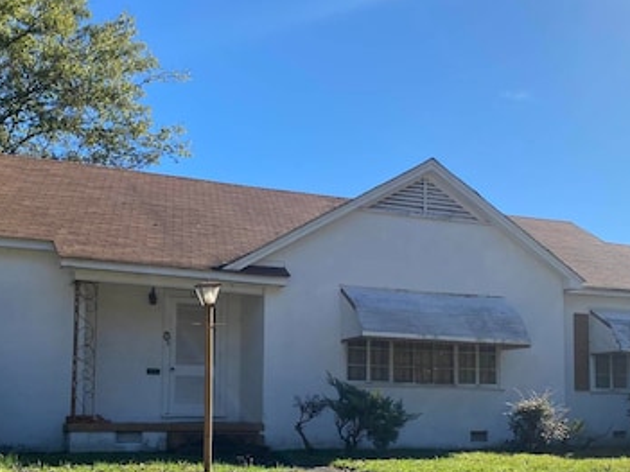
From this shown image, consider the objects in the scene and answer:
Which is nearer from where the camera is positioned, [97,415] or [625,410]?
[97,415]

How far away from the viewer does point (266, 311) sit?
16510 millimetres

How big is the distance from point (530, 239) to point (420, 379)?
3398 millimetres

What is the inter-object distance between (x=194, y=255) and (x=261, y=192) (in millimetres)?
4854

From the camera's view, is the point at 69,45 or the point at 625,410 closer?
the point at 625,410

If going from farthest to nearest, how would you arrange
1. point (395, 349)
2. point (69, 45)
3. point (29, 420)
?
1. point (69, 45)
2. point (395, 349)
3. point (29, 420)

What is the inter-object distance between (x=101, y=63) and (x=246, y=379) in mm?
16144

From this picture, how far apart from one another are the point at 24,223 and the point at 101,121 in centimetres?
1528

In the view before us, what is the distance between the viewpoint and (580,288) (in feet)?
63.3

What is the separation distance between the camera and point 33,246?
15.1 metres

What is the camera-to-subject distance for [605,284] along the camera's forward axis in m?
20.2

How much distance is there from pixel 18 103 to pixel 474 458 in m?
19.3

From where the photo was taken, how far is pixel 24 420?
1493 cm

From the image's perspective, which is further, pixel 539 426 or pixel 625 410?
pixel 625 410

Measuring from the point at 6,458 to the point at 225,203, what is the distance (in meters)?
8.26

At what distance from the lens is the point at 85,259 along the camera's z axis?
15.0m

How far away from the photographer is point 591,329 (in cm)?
1981

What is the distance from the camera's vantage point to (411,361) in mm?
17814

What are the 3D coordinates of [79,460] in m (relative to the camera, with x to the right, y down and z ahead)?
(-3.05, 2.92, 13.01)

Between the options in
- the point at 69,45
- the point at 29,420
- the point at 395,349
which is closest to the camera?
the point at 29,420

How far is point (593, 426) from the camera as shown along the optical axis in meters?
19.6

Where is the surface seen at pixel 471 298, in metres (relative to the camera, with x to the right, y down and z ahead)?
(2.85, 1.15, 18.18)

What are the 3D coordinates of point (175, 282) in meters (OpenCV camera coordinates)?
(-2.22, 0.74, 15.89)
